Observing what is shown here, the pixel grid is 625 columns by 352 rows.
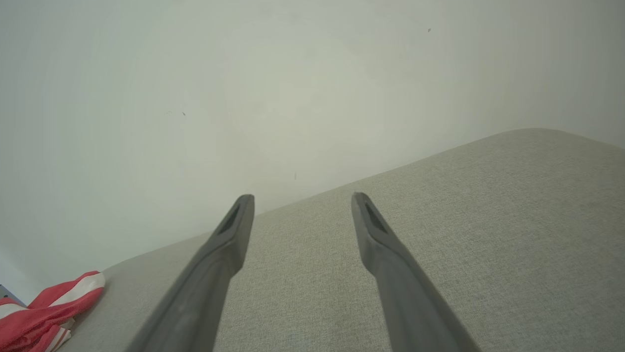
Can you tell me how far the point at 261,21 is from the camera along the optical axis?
526 millimetres

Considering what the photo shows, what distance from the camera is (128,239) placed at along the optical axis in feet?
2.446

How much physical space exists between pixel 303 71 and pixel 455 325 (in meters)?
0.567

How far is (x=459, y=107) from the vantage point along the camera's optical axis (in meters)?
0.558

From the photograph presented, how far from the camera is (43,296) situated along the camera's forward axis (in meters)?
0.394

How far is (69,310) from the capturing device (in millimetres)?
362

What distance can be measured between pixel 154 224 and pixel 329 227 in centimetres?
62.9

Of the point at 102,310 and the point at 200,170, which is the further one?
the point at 200,170

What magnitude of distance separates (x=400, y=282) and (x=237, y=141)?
1.960 ft

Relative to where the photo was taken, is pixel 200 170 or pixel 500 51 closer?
pixel 500 51

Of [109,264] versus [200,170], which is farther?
[109,264]

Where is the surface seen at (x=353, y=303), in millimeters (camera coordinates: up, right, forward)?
(-121, 40, 223)

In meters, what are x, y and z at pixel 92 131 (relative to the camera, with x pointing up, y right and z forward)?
(0.117, -0.578, 0.630)

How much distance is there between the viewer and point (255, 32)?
0.533 m

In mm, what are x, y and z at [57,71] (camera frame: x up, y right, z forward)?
(258, -625, 582)

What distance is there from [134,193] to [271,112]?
1.538ft

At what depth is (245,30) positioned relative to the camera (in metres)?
0.533

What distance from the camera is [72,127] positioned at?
2.065 ft

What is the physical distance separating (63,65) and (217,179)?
0.452 m

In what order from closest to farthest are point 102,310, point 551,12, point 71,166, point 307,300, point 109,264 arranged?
point 307,300
point 102,310
point 551,12
point 71,166
point 109,264

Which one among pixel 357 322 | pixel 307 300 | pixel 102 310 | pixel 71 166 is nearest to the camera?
pixel 357 322

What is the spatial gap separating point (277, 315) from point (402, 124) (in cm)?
49.5

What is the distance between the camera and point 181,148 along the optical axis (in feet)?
2.068
